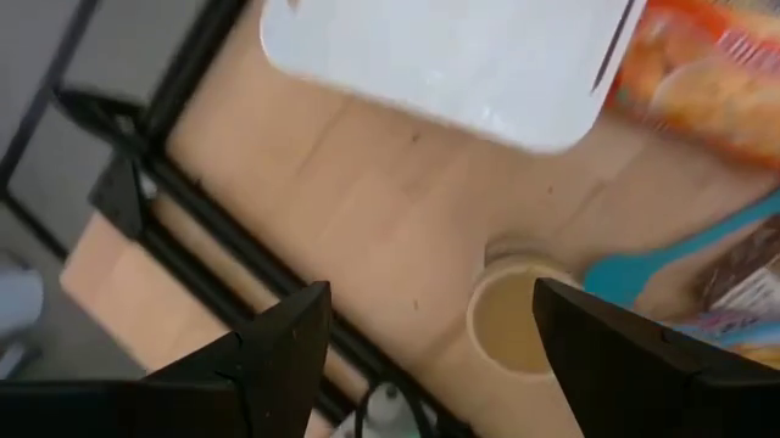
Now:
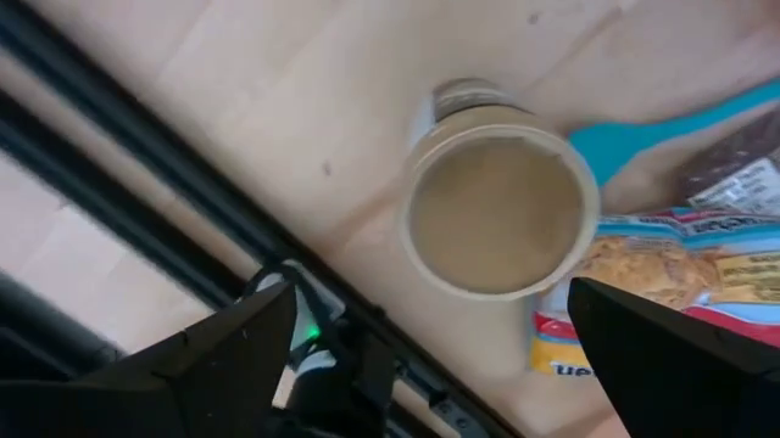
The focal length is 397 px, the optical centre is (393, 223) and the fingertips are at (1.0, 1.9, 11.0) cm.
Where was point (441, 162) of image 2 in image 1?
[487, 293]
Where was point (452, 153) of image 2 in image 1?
[492, 286]
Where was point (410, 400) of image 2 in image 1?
out of view
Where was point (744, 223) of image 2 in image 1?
[755, 321]
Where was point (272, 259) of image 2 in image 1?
[378, 380]
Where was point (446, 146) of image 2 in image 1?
[488, 282]
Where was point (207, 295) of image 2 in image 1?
[327, 413]
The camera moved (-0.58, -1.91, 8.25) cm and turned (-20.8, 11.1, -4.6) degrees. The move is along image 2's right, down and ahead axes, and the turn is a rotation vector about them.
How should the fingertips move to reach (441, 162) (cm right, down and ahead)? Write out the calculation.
In image 1: (487, 293)
Lens distortion: small
Without the rotation = (487, 293) rotated by (20.8, -11.1, 4.6) degrees = (408, 151)
Shift in x = 408 - 441 = -33 px
Pixels from centre = 408 - 393 = 15 px
Depth = (focal length * move right - pixels from centre * move ahead) / shift = (397 * (-0.58) - 15 * 8.25) / (-33) = (-230.26 - 123.75) / (-33) = -354.01 / (-33) = 10.7 cm
Right of the camera = (x - centre x) * depth / focal length = (441 - 393) * 10.7 / 397 = 1.3 cm
Down from the camera = (y - centre y) * depth / focal length = (162 - 223) * 10.7 / 397 = -1.6 cm
From the fingertips = (right, down, depth) - fingertips = (1.3, -1.6, 10.7) - (1.0, 1.9, 11.0) = (0.3, -3.5, -0.3) cm
Between the fingers? no
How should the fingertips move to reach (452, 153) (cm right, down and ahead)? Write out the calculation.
In image 1: (492, 286)
Lens distortion: small
Without the rotation = (492, 286) rotated by (20.8, -11.1, 4.6) degrees = (413, 145)
Shift in x = 413 - 452 = -39 px
Pixels from centre = 413 - 393 = 20 px
Depth = (focal length * move right - pixels from centre * move ahead) / shift = (397 * (-0.58) - 20 * 8.25) / (-39) = (-230.26 - 165) / (-39) = -395.26 / (-39) = 10.1 cm
Right of the camera = (x - centre x) * depth / focal length = (452 - 393) * 10.1 / 397 = 1.5 cm
Down from the camera = (y - centre y) * depth / focal length = (153 - 223) * 10.1 / 397 = -1.8 cm
From the fingertips = (right, down, depth) - fingertips = (1.5, -1.8, 10.1) - (1.0, 1.9, 11.0) = (0.5, -3.7, -0.9) cm
Between the fingers? no
